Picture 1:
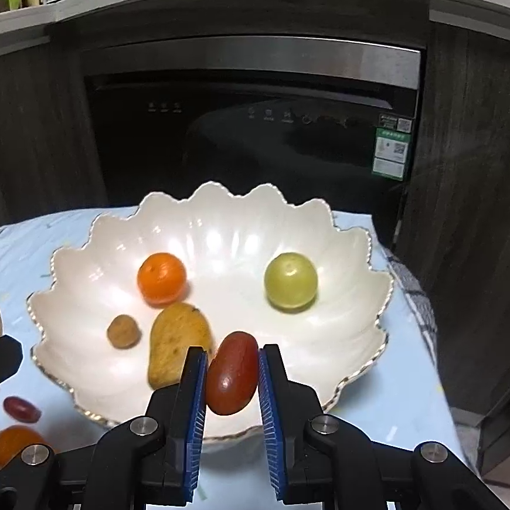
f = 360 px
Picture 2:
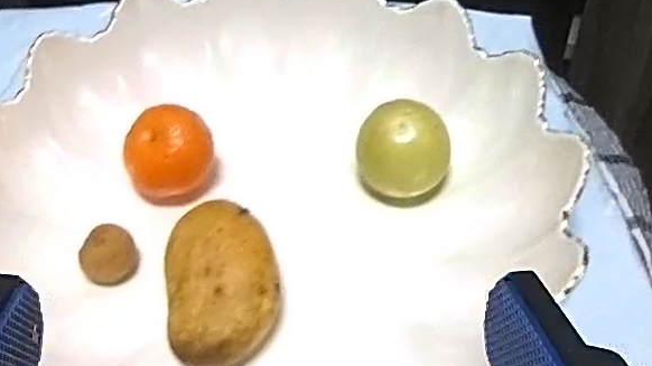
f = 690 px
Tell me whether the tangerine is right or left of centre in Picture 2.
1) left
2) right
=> 1)
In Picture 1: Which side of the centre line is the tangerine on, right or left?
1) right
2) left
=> 2)
